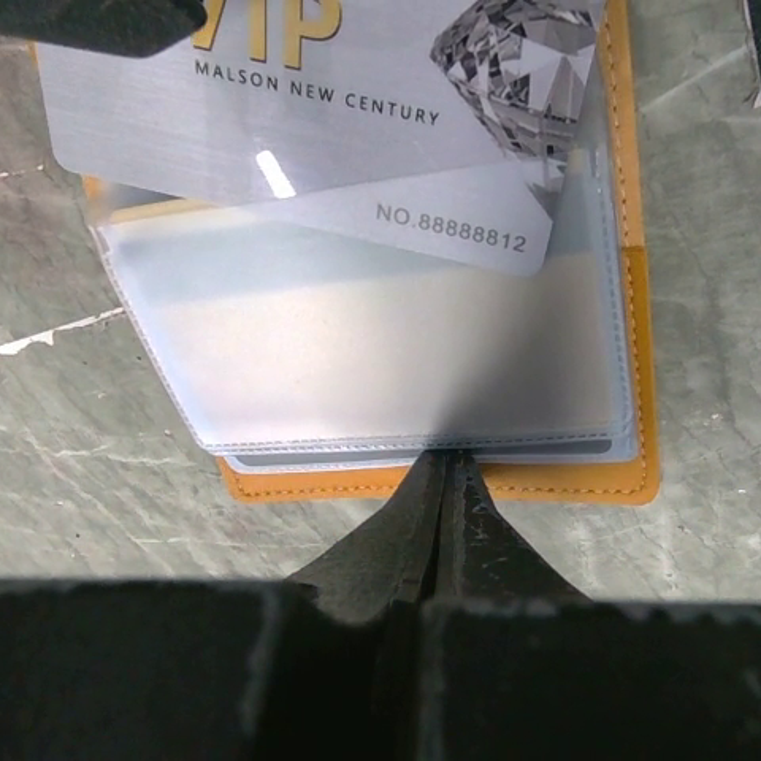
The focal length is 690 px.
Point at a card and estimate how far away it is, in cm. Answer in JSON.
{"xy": [371, 118], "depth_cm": 10.5}
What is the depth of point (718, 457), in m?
0.14
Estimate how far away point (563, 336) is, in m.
0.12
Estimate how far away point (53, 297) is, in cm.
16.4
